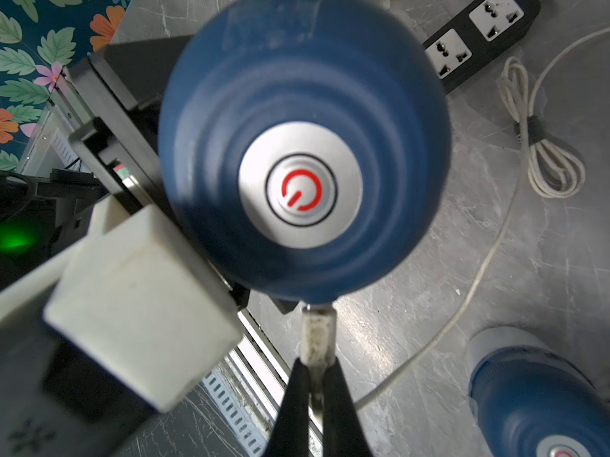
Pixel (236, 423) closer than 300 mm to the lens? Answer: No.
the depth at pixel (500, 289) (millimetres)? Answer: 280 mm.
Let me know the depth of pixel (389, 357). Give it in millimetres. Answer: 325 mm.
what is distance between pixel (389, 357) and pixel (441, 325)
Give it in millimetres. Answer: 71 mm.
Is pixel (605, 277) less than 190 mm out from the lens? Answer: No.
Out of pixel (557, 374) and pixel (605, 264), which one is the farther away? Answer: Pixel (605, 264).
